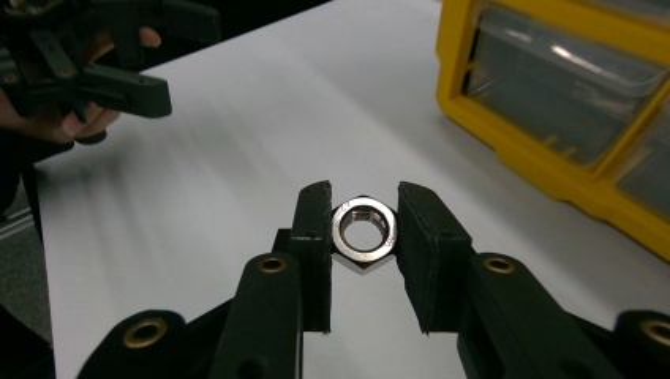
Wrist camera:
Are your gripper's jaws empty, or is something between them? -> There is a metal nut between the jaws.
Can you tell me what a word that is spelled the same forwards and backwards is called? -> A word that reads the same in both directions is called a palindrome.
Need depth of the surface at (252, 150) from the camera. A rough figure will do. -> 31 centimeters.
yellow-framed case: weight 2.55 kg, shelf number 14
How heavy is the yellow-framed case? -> The yellow-framed case weighs 2.55 kg.
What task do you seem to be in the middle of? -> Picking up or handling a metal nut.
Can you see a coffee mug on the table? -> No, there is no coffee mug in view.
